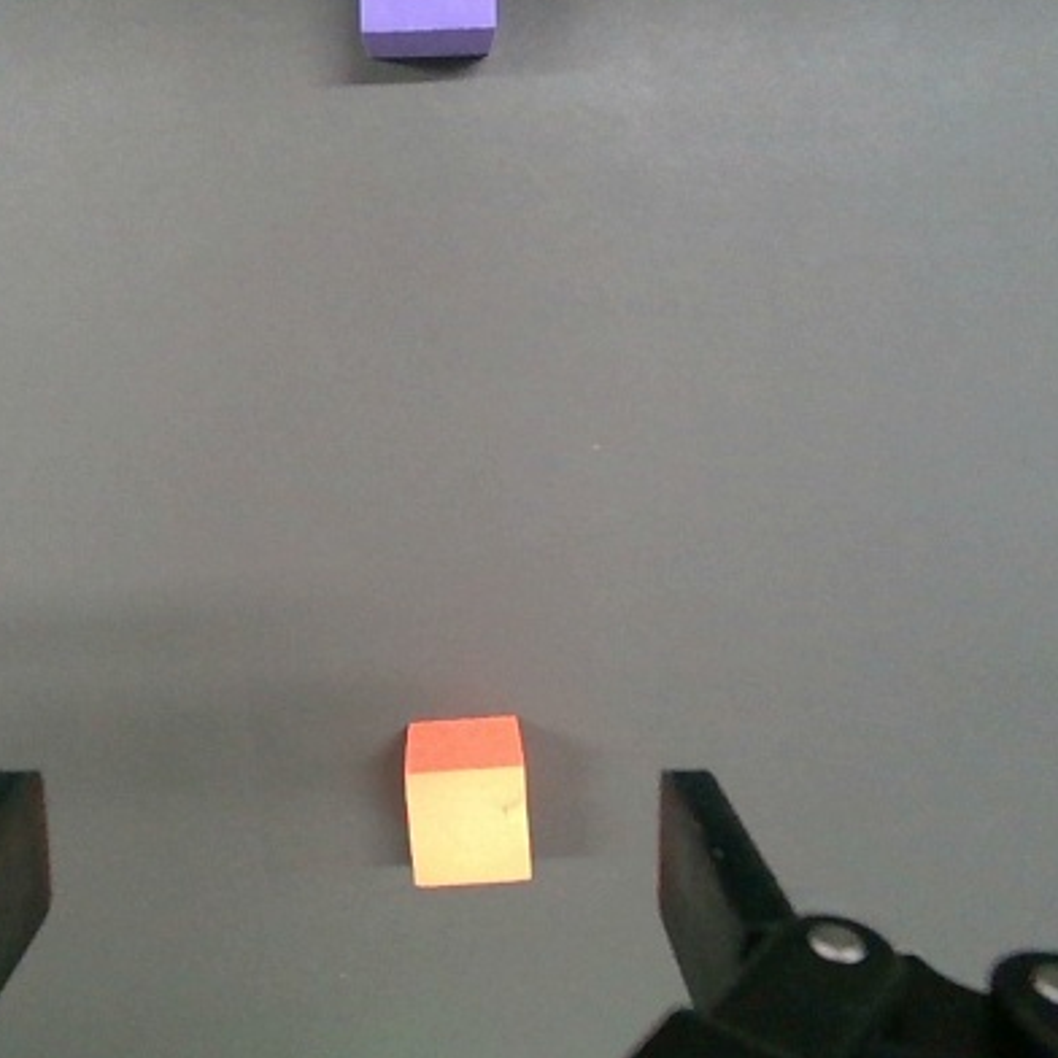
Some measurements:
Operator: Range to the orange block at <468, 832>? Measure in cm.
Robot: 53 cm.
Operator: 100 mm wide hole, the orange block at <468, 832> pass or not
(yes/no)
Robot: Yes.
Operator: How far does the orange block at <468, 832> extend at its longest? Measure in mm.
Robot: 84 mm.
